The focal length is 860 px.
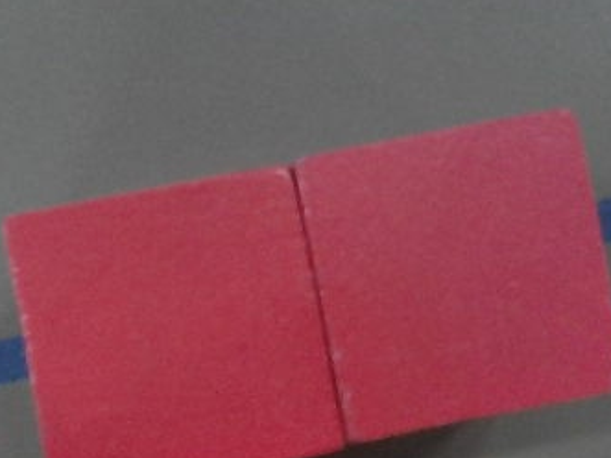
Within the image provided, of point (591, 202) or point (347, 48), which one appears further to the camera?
point (347, 48)

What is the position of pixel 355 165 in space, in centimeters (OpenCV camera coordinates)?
(0.8, -1.1, 15.2)

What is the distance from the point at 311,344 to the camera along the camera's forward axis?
14.9cm

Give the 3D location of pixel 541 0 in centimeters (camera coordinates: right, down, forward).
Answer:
(5.5, -5.3, 21.4)

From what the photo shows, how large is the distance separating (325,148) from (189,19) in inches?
1.70

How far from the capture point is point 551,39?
0.699 ft

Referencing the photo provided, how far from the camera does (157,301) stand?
14.6cm

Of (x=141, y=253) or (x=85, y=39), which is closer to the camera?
(x=141, y=253)

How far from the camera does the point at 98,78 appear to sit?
7.72 inches

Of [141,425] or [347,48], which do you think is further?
[347,48]

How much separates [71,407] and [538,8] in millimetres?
144

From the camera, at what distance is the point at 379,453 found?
195 mm

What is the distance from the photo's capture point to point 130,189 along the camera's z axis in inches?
7.64

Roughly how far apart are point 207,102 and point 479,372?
0.089m

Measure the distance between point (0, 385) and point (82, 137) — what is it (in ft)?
0.194

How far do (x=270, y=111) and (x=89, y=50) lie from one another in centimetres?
4.4

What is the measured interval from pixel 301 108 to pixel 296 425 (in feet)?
0.272

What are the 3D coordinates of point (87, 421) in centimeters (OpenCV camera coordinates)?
(-3.7, 3.3, 14.2)

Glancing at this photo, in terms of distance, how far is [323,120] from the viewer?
0.203 meters

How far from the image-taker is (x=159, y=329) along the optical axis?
0.478ft

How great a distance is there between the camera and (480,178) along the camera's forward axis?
0.509 feet
